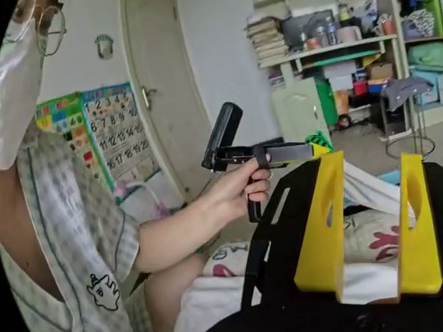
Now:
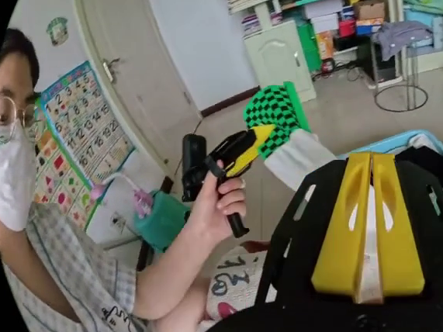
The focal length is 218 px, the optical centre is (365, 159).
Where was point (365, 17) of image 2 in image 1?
[375, 77]
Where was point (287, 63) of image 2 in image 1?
[307, 116]
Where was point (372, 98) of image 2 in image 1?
[384, 149]
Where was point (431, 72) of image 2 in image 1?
[439, 125]
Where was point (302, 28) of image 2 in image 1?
[321, 86]
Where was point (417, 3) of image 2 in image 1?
[420, 63]
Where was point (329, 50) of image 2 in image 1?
[345, 106]
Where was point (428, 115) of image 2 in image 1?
[437, 160]
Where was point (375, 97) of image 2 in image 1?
[387, 148]
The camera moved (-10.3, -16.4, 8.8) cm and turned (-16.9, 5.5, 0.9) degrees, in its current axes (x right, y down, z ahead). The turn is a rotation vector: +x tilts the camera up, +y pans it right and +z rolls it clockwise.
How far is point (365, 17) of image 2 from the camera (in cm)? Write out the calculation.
Match in image 1: (375, 77)
Lens distortion: too large to triangulate
Estimated depth ~ 180.3 cm
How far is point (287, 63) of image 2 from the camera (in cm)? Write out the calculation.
Match in image 1: (307, 116)
Lens distortion: too large to triangulate
Estimated depth ~ 182.9 cm
